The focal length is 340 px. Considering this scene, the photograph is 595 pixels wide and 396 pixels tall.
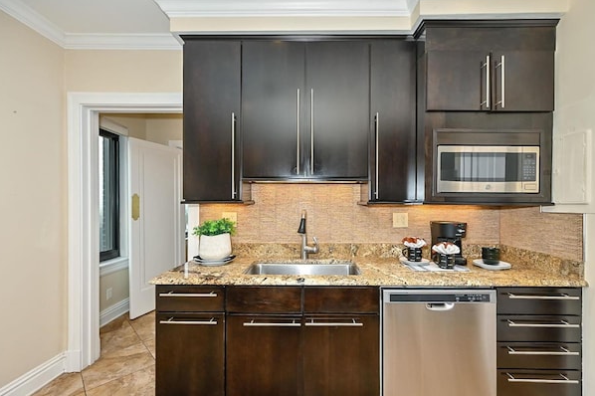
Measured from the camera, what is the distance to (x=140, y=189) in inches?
146

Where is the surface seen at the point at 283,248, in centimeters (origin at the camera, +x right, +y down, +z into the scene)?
(-11, 38, 255)

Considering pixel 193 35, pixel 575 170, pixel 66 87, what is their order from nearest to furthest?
pixel 575 170 < pixel 193 35 < pixel 66 87

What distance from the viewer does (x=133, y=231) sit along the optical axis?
3619mm

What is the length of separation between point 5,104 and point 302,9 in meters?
2.02

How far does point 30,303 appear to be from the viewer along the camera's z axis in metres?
2.35

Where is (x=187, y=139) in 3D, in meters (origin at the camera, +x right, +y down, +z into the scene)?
(-0.73, -0.38, 2.22)

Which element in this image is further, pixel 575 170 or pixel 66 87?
pixel 66 87

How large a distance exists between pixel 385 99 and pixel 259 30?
0.94 m

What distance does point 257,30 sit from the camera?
2.20 m

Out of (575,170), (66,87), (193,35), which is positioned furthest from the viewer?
(66,87)

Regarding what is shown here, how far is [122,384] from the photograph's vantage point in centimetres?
248

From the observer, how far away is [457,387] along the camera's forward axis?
184cm

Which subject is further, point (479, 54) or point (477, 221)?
point (477, 221)

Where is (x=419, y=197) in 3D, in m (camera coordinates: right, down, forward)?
(0.78, 0.00, 2.15)

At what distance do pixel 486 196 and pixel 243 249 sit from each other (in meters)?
1.70

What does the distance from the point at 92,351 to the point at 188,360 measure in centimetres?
148

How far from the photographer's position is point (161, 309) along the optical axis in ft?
6.23

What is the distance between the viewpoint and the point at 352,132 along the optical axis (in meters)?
2.22

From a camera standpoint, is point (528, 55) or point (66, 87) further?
point (66, 87)

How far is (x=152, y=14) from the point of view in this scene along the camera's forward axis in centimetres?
232

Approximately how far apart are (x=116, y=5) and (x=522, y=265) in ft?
10.6

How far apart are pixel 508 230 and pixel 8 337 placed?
138 inches
